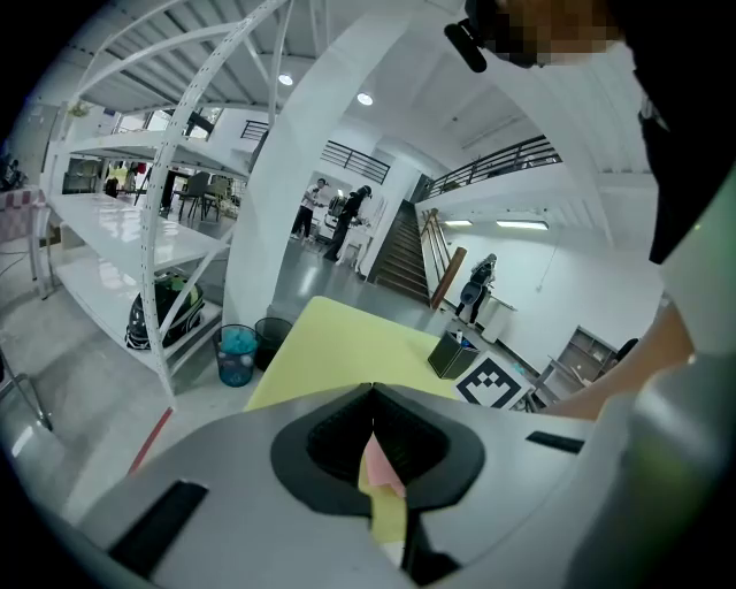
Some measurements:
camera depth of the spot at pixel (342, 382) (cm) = 30.8
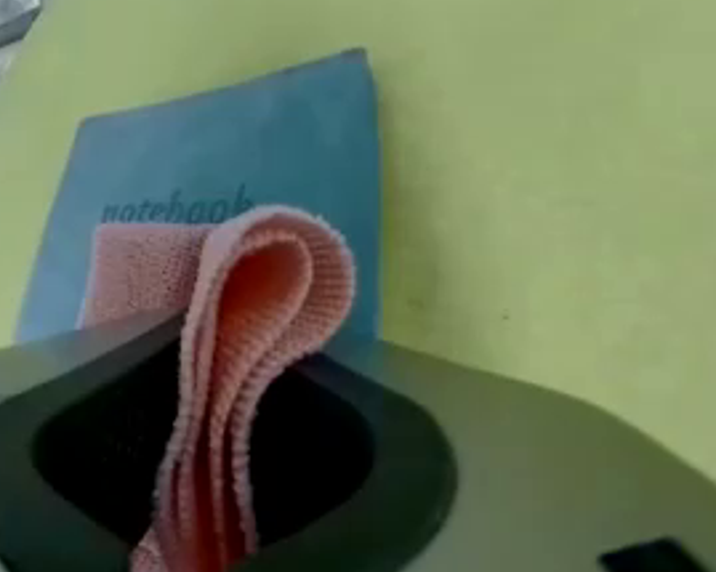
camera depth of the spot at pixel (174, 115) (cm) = 13.4
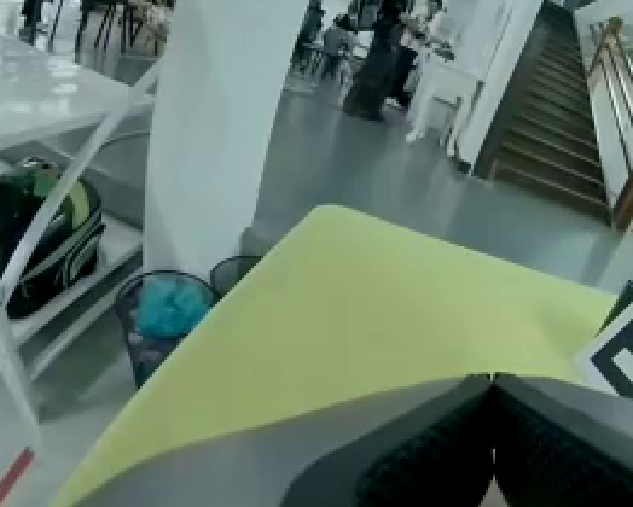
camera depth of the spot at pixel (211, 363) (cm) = 30.3
